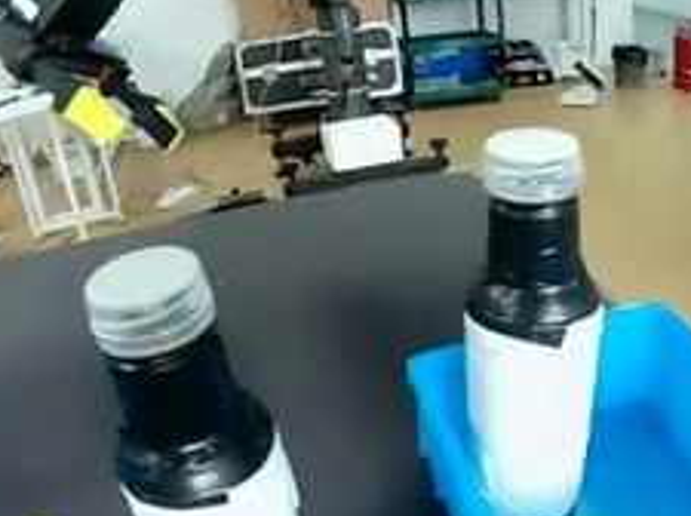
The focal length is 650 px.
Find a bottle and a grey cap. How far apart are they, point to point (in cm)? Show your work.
Bottle: at (204, 465), depth ≈ 21.4 cm
Grey cap: at (152, 302), depth ≈ 18.7 cm
Difference in the image plane ≈ 5.5 cm
Depth difference = 21.4 - 18.7 = 2.7 cm
Straight-line distance = √(difference in the image plane² + depth difference²) = √(5.5² + 2.7²) = 6.1 cm
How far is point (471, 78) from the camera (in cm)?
389.8
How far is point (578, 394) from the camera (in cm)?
27.8
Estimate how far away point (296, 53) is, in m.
3.408
